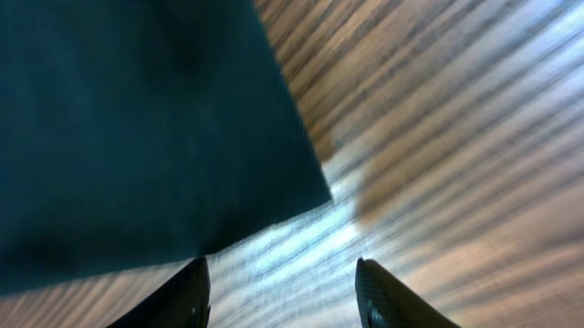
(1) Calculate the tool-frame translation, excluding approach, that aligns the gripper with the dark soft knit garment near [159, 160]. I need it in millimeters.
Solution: Go 45 millimeters to the left and 29 millimeters up.
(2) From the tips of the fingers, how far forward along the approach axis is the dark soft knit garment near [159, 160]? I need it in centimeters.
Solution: Around 2.1 centimeters forward.
